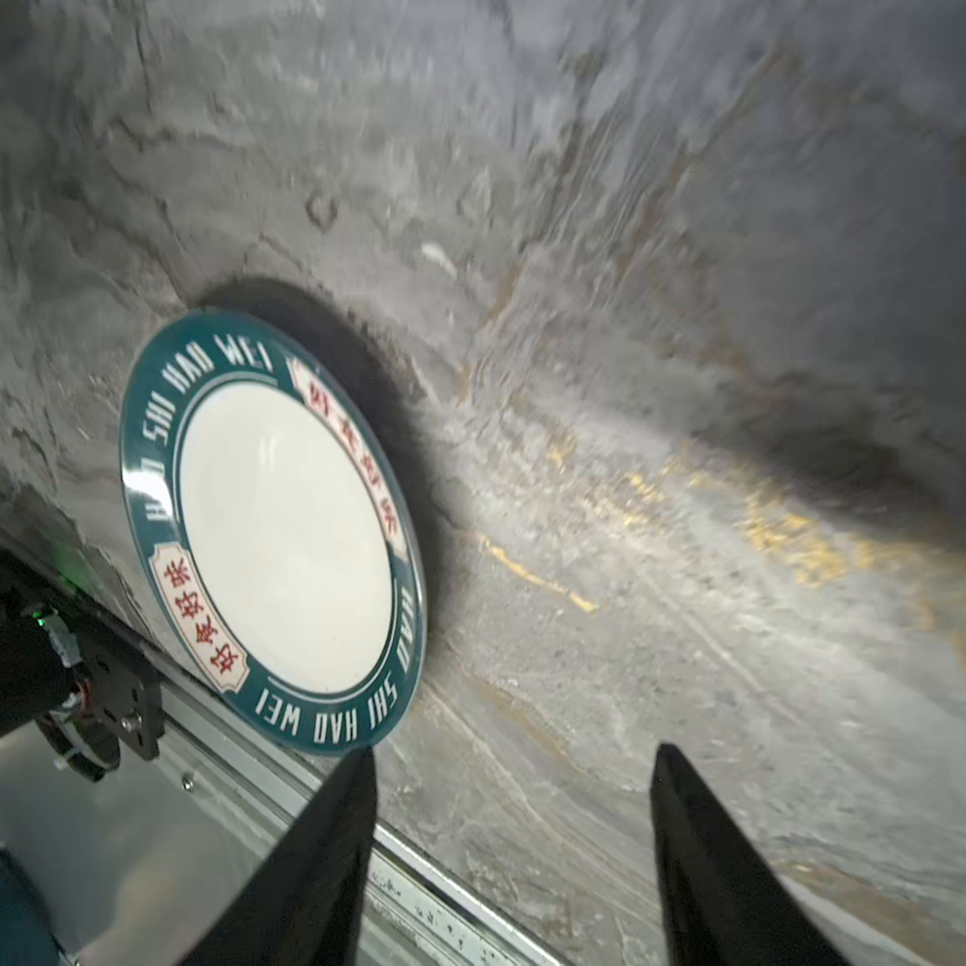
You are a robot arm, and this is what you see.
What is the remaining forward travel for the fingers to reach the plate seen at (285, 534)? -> 13 centimetres.
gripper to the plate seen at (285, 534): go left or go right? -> Left.
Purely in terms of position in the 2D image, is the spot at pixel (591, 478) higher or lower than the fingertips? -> Higher.
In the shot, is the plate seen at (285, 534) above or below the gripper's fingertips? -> Above.
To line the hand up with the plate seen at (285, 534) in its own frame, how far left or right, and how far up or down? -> Left 9 centimetres / down 4 centimetres.
